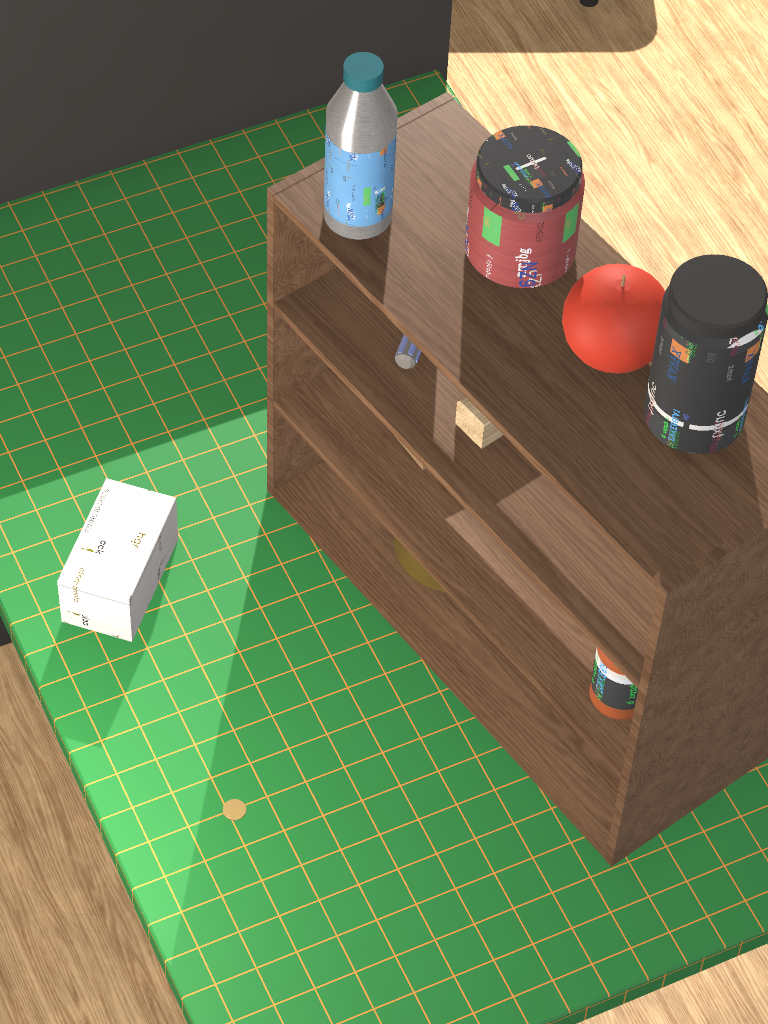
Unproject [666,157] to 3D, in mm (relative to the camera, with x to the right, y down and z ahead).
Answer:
(392, -492, 3844)

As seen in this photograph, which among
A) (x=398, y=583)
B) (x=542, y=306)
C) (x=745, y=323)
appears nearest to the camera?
(x=745, y=323)

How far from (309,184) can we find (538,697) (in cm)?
50.3

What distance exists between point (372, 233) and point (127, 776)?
0.521 metres

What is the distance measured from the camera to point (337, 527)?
250.7cm

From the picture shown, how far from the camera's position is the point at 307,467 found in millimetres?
2540

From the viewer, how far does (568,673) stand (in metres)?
2.265

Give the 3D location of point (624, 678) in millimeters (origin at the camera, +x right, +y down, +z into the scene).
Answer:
(190, 132, 2191)

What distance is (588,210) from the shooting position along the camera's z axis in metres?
3.781

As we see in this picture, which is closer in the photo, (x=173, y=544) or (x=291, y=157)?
(x=173, y=544)

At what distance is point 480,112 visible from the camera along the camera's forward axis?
388.4 cm

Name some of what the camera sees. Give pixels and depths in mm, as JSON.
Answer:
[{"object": "bottle", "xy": [360, 151], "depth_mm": 2105}, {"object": "box", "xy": [118, 559], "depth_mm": 2410}]

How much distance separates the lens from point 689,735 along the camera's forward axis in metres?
2.225

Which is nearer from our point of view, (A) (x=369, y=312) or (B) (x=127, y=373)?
(A) (x=369, y=312)

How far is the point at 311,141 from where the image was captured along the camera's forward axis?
2.802m

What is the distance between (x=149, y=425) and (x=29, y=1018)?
2.642 feet

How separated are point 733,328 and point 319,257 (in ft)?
1.569

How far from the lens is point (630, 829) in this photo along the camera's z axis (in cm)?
228.7
